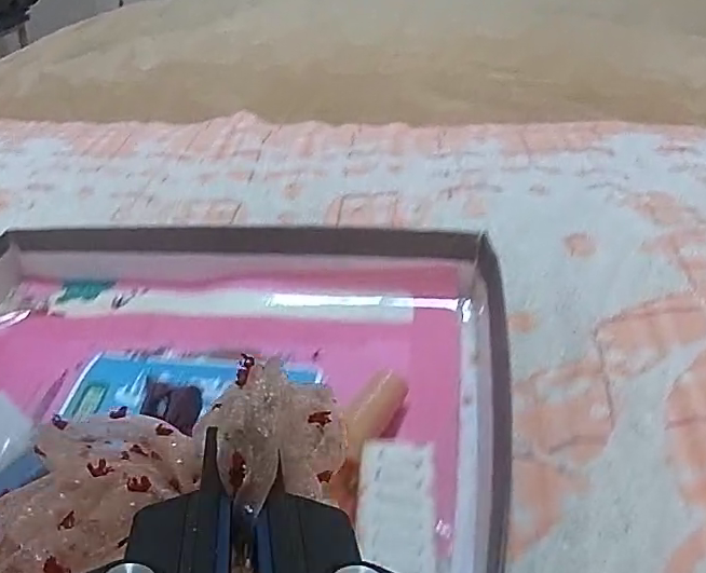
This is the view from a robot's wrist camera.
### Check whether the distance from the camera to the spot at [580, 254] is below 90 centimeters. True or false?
true

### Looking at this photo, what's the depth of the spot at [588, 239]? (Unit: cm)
Maybe 40.6 centimeters.

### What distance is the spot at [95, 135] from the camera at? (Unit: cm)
Looks like 63.6 centimeters.

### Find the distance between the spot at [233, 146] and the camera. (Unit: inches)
22.1 inches.

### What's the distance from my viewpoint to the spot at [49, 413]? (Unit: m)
Estimated at 0.297 meters.

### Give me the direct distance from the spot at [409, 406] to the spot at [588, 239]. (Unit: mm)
Approximately 185 millimeters.

